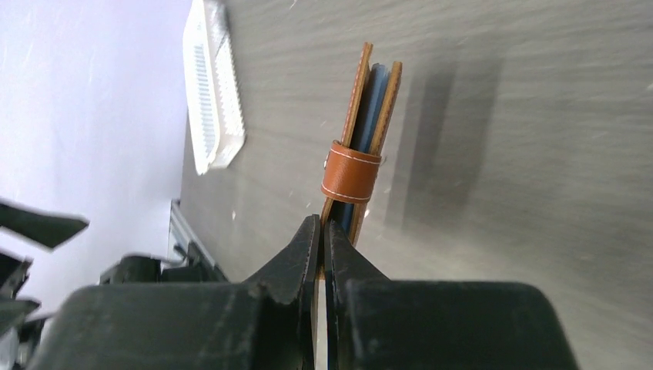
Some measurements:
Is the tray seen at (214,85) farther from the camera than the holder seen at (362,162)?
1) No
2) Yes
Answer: 2
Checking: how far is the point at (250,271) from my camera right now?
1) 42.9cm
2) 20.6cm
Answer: 1
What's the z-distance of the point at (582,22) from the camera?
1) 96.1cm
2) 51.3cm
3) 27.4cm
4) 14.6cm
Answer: 4
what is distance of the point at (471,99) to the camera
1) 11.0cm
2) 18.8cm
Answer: 2
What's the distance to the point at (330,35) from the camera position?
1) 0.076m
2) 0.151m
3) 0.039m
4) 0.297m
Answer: 4
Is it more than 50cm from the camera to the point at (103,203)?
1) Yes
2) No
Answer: 1
